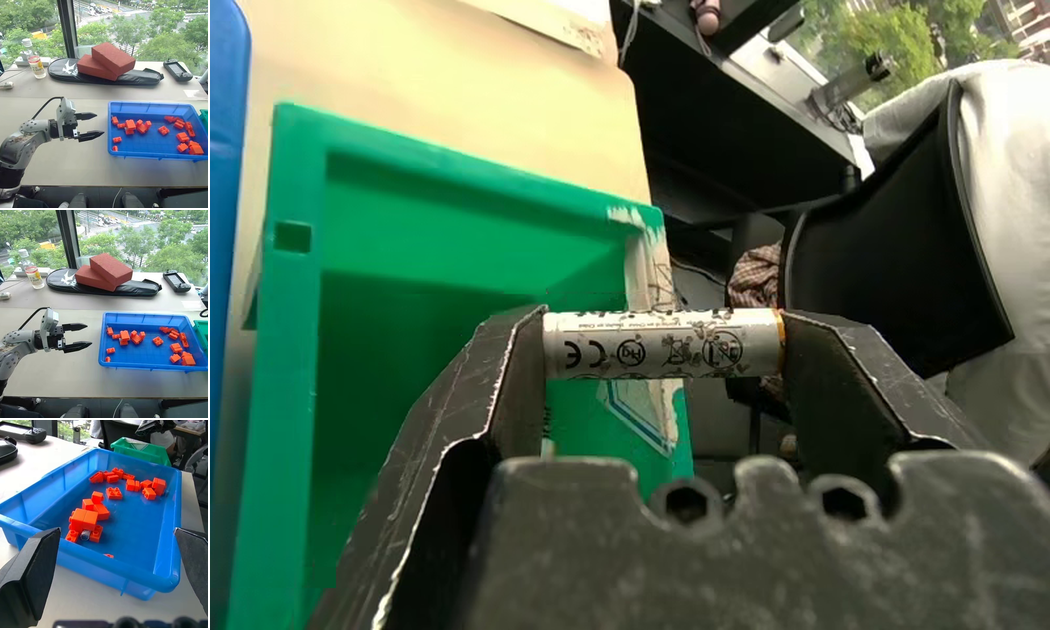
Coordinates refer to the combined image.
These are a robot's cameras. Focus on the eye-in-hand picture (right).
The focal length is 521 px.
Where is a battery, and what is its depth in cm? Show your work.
Location: (661, 344)
Edge pixels: (662, 313), (664, 377)
Size in the image = √((664 - 662)² + (377 - 313)²) = 64 px
Physical size ≈ 1.3 cm
Distance from the camera = focal length · physical size / size in the image = 521 · 1.3 / 64 = 10.6 cm
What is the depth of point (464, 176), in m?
0.148
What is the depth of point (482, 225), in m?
0.166
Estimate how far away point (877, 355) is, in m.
0.073
